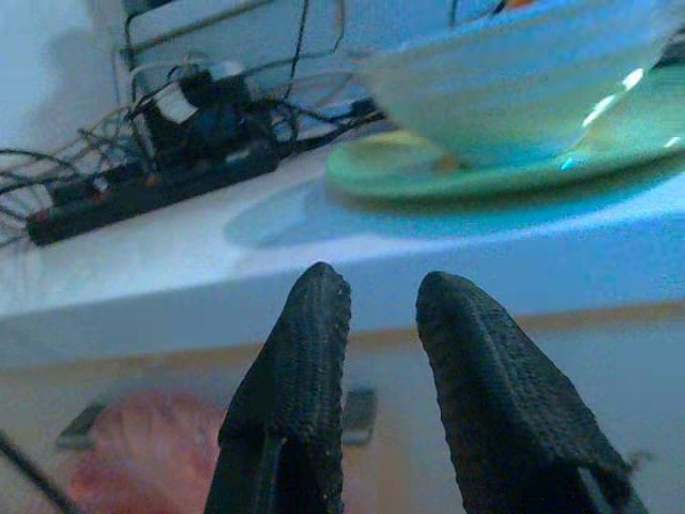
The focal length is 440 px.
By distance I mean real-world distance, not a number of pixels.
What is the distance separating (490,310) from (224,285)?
16.1cm

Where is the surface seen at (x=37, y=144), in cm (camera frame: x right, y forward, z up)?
(-37.6, 52.5, 13.7)

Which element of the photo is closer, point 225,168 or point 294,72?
point 225,168

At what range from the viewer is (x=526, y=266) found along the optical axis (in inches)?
6.80

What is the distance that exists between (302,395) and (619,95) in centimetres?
19.3

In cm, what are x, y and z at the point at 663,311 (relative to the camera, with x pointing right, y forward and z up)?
(12.8, 17.5, -2.2)

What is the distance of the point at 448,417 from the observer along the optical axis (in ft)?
0.251

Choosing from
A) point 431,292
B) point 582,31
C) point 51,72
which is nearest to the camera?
point 431,292

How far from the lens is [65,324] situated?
0.848 feet

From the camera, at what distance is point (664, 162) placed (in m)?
0.186

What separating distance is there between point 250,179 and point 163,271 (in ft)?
0.695

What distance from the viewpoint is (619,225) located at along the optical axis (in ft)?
0.518

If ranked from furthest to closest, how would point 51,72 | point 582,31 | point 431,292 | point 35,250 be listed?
point 51,72 > point 35,250 > point 582,31 > point 431,292

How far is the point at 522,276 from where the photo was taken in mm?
176

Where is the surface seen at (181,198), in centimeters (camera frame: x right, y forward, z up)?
(-16.6, 43.5, 5.8)

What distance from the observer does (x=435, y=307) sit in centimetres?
8.9

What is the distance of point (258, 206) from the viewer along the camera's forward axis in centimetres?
32.3

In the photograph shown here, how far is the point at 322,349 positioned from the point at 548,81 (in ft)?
0.521

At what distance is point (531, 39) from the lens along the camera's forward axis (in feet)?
0.537

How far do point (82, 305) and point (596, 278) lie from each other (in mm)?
258

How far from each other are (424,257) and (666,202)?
0.293 ft

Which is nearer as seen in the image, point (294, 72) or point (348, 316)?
point (348, 316)

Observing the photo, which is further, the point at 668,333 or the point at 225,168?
the point at 225,168
